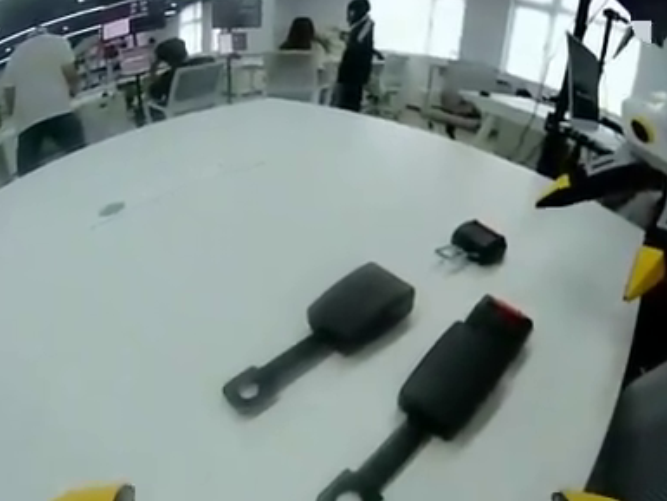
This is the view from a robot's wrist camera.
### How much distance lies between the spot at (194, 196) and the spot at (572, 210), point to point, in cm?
approx 57.8 cm

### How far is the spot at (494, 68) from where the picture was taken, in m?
Around 3.608 m.

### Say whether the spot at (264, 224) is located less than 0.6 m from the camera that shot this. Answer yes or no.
yes

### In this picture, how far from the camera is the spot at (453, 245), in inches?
15.0 in or so.

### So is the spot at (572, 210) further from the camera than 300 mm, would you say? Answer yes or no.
yes

